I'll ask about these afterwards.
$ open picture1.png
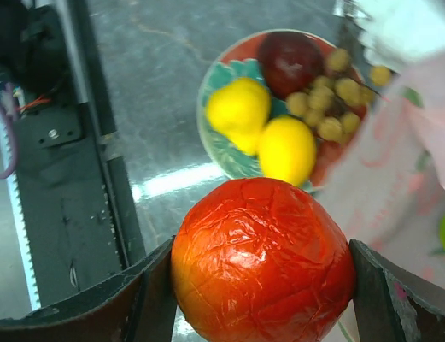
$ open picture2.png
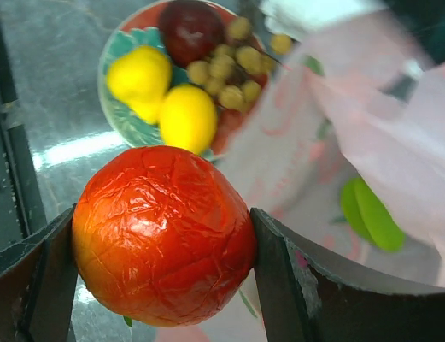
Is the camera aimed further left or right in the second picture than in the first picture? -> right
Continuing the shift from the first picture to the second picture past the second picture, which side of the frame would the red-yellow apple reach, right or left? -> left
